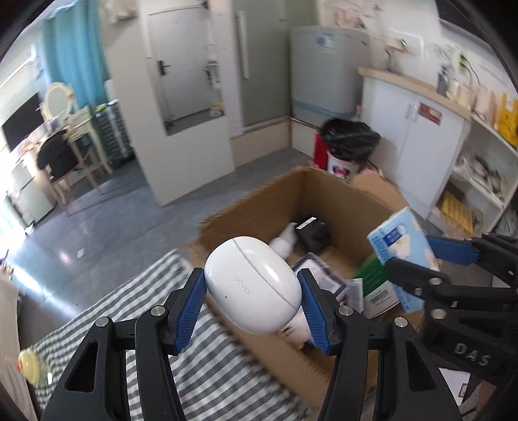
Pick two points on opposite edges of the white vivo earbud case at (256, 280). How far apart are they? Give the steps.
Actual size ≈ 4.3 cm
Opposite edges: (223, 314), (280, 257)
Size in the image = sqrt((280 - 223)^2 + (314 - 257)^2) = 81 px
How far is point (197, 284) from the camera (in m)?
0.093
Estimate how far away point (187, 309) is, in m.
0.077
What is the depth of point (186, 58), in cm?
206.8
